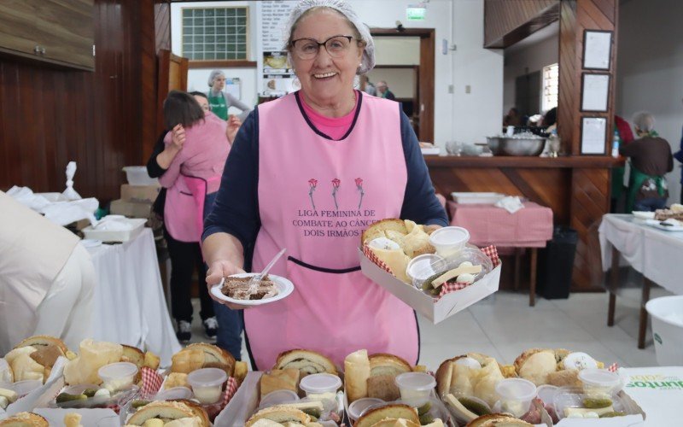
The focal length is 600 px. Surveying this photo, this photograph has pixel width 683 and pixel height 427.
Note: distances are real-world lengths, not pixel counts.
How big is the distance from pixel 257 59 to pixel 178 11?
1180mm

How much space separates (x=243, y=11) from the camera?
7703mm

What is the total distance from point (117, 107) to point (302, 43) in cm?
391

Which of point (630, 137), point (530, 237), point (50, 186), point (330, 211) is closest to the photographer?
point (330, 211)

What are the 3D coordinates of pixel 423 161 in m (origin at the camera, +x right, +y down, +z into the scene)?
(0.21, -0.14, 1.58)

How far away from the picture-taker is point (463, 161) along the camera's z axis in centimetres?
516

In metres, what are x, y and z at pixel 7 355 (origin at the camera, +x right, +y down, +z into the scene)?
(-0.69, 0.29, 1.24)

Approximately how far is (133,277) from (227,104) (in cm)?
294

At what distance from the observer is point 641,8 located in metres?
8.39

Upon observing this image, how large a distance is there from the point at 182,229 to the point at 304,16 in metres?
2.53

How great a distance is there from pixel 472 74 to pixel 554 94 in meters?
4.06

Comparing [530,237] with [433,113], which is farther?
[433,113]

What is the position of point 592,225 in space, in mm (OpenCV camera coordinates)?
(1882, 93, 4520)

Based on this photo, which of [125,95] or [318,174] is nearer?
[318,174]

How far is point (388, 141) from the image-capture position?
4.97ft

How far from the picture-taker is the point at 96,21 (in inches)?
177

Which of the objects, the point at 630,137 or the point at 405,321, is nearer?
the point at 405,321

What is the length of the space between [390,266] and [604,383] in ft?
1.47

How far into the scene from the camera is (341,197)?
1.46 metres

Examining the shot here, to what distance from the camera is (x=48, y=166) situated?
3830 millimetres

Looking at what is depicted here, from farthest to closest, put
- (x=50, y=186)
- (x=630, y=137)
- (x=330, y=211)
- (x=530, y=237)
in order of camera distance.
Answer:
(x=630, y=137)
(x=530, y=237)
(x=50, y=186)
(x=330, y=211)

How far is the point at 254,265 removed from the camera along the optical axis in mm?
1542

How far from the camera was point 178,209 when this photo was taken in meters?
3.71
